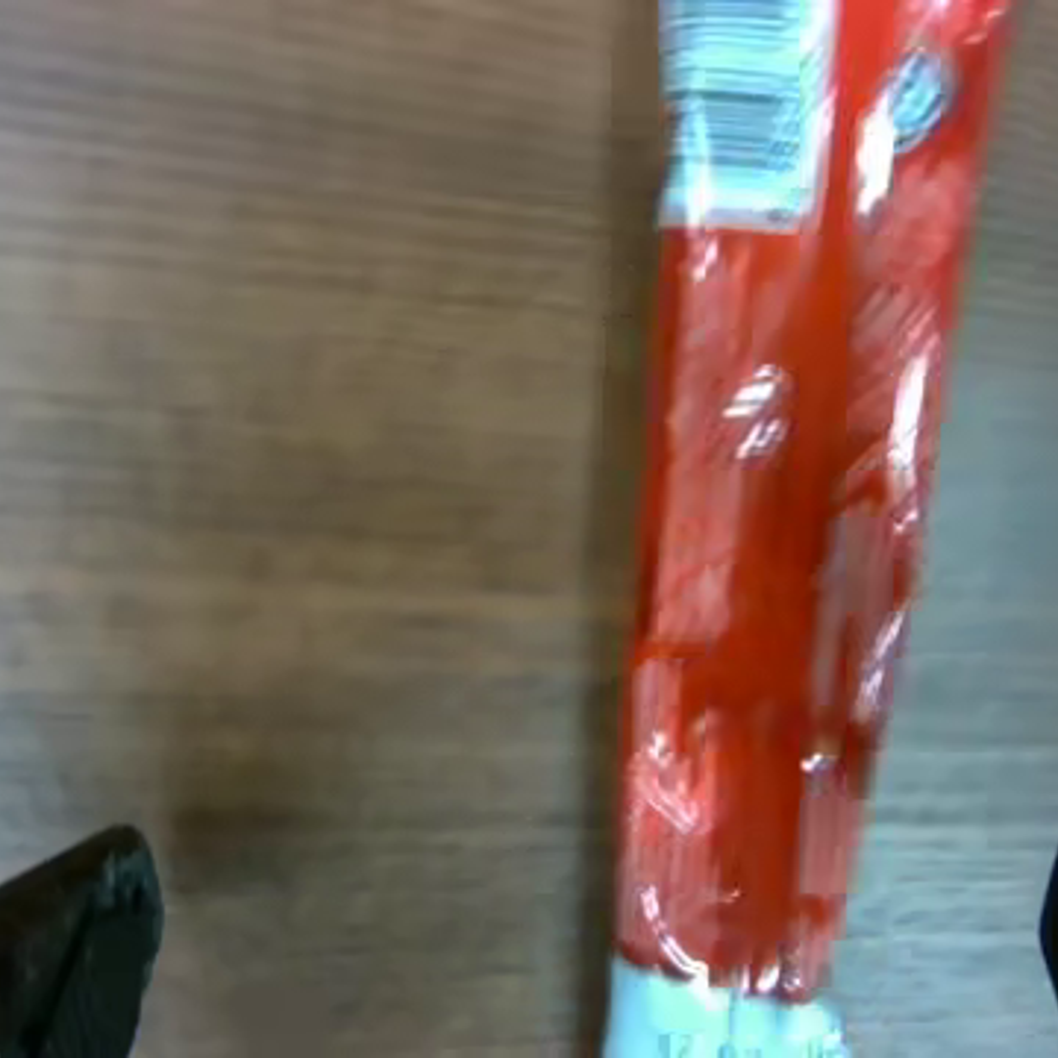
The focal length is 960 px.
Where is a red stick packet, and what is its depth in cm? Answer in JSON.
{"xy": [830, 92], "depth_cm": 9.3}
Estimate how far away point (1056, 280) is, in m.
0.115
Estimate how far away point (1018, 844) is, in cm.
13.4
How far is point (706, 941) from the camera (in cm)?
10.5
